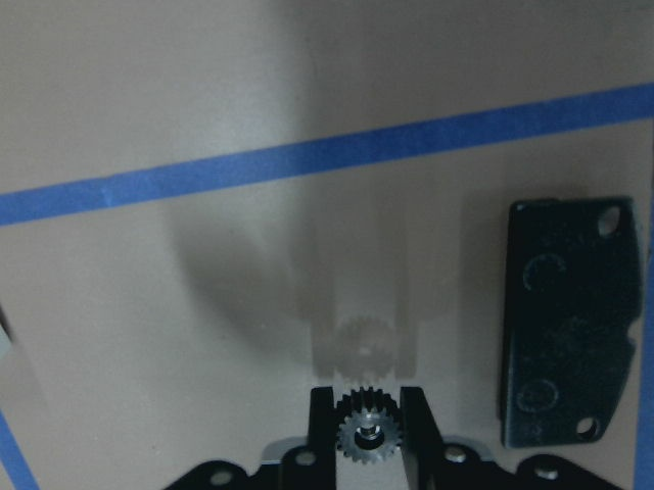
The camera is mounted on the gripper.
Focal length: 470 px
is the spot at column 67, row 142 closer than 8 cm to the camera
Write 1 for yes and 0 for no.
0
